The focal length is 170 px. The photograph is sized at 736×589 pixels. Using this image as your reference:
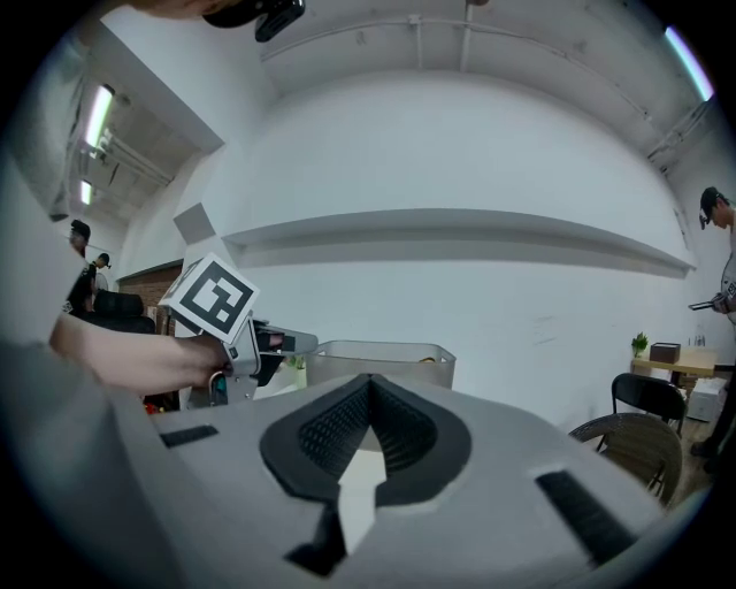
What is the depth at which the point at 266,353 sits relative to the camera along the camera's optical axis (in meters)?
0.17

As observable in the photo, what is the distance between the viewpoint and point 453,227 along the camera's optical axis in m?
0.71

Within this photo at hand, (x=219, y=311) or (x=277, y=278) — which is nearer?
(x=219, y=311)

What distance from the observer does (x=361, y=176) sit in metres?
0.67

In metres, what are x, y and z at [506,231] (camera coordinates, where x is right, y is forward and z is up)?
(0.645, 0.671, 0.273)

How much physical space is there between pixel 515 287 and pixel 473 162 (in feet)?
1.90

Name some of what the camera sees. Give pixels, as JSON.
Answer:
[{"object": "container", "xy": [381, 359]}]

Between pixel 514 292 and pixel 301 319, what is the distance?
974 mm

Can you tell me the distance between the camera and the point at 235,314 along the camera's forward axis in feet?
0.42

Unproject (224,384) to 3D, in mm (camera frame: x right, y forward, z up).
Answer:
(-138, 125, -91)

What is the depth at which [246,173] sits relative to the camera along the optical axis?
0.86m

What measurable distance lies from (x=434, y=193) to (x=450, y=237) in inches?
8.49

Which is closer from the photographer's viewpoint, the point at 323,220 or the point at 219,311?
the point at 219,311

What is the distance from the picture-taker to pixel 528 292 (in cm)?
61.5

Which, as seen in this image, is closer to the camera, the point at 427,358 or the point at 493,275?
the point at 427,358

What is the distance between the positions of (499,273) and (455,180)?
438 millimetres

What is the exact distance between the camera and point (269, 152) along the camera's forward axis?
0.85 meters

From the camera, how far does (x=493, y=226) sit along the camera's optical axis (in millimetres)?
650
